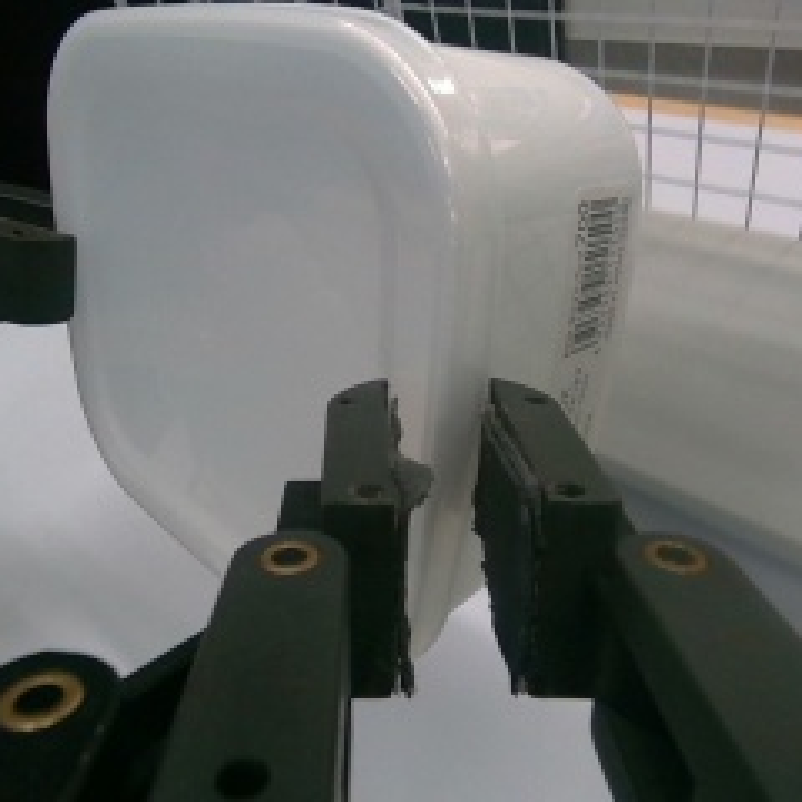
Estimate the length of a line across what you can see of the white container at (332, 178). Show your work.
True size ≈ 12.9 cm
Edge pixels: (82, 244), (600, 388)
Size in pixels = √((600 − 82)² + (388 − 244)²) = 538 px
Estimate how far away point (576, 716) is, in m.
0.240
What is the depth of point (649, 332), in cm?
32.1
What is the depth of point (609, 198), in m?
0.134
